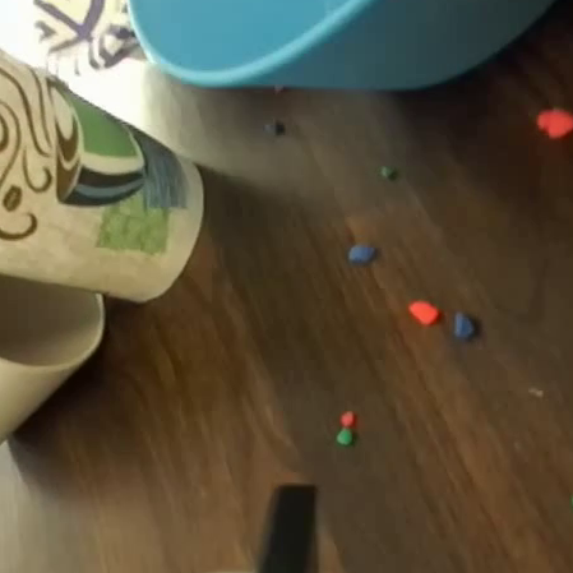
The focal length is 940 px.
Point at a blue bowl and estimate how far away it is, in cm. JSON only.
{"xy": [248, 23], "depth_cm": 27.4}
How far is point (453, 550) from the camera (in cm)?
23.2
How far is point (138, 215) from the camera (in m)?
0.33
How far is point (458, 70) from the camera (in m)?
0.26
